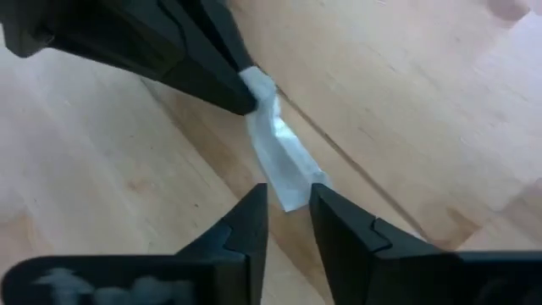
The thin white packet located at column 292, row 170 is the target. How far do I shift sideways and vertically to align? left by 0.1 centimeters and up by 0.9 centimeters
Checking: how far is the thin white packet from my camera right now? 11.3 centimeters
